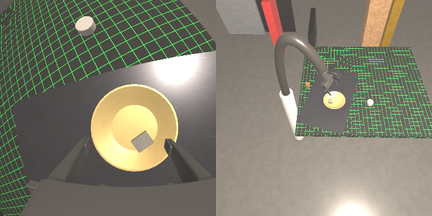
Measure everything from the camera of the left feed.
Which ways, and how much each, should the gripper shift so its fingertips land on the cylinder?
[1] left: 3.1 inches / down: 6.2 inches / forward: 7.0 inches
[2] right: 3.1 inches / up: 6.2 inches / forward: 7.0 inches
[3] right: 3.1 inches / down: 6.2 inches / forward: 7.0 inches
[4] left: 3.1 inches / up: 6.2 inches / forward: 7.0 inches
[4] left: 3.1 inches / up: 6.2 inches / forward: 7.0 inches
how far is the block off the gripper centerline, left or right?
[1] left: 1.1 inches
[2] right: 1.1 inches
[2] right: 1.1 inches
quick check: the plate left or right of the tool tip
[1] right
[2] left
[1] right
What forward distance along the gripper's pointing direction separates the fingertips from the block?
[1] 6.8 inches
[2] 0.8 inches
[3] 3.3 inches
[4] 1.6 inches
[3] 3.3 inches
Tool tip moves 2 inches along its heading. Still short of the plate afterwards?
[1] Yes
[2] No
[1] Yes
